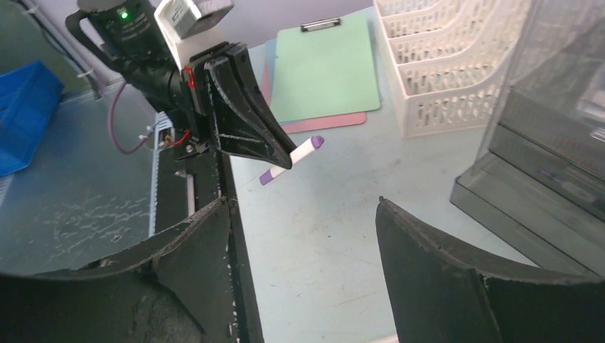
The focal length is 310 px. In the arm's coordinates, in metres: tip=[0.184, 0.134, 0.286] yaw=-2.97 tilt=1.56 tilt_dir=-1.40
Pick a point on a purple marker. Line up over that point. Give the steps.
Purple marker: pixel (314, 143)
Going straight down, the gripper lands at: (348, 329)
Offset right in the image ≈ -0.004 m
Offset up in the image ≈ 0.116 m
Image right, in the arm's axes = (cos(yaw), sin(yaw)) = (cos(-2.97), sin(-2.97)) = (-0.985, -0.171)
Image up, in the arm's axes = (-sin(yaw), cos(yaw)) = (0.171, -0.985)
Move = offset right × image right + offset up × image up = -0.004 × (-0.985, -0.171) + 0.116 × (0.171, -0.985) = (0.024, -0.114) m
Target = tip + move = (0.184, 0.134) + (0.024, -0.114) = (0.208, 0.020) m
Length of the move = √(0.024² + (-0.114)²) = 0.116 m
Lined up to begin with (within 0.02 m)? 0.116 ≥ 0.02, so no
